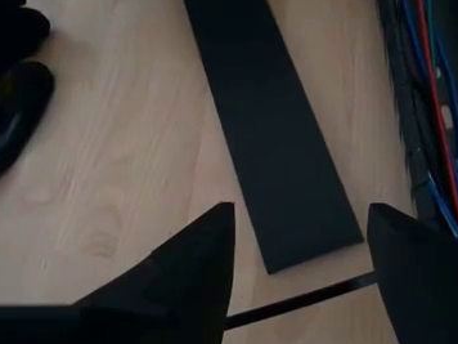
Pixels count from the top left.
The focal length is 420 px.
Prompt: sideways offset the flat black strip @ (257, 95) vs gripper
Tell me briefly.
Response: Roughly 0.016 m left.

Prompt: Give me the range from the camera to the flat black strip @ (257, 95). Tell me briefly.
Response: It's 0.241 m away.

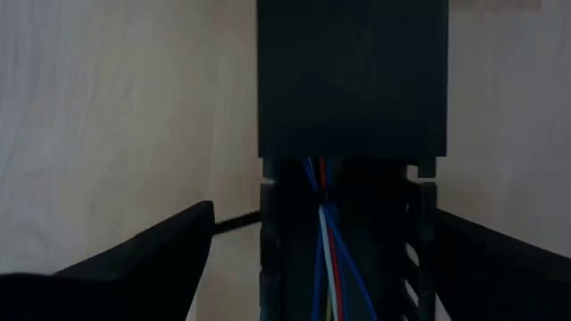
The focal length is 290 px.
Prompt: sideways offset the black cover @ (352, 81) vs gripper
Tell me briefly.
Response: Roughly 0.007 m right.

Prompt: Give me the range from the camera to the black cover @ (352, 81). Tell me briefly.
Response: It's 0.074 m away.

